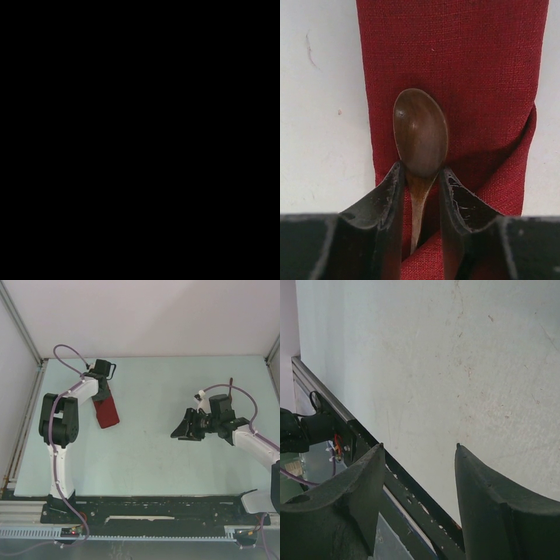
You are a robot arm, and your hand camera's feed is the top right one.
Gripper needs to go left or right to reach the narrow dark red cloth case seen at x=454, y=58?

Easy: right.

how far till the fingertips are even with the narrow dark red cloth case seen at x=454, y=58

2.4 centimetres ahead.

